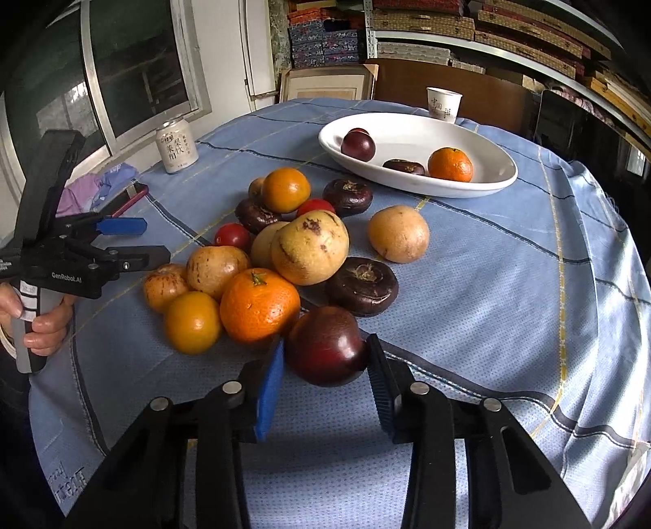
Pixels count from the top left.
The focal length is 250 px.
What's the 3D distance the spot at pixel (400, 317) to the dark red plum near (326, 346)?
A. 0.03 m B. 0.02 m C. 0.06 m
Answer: C
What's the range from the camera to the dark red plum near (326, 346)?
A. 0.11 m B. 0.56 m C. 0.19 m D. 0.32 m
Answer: A
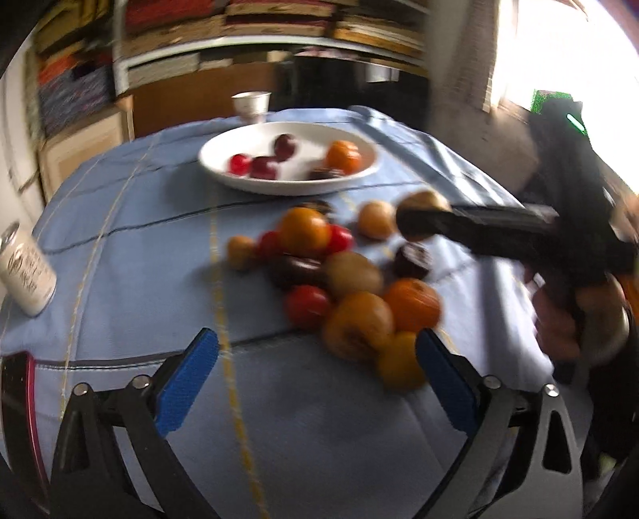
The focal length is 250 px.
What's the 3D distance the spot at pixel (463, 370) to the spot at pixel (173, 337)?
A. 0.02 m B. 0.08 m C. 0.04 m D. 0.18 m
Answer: D
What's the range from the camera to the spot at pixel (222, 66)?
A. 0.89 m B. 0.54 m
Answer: A
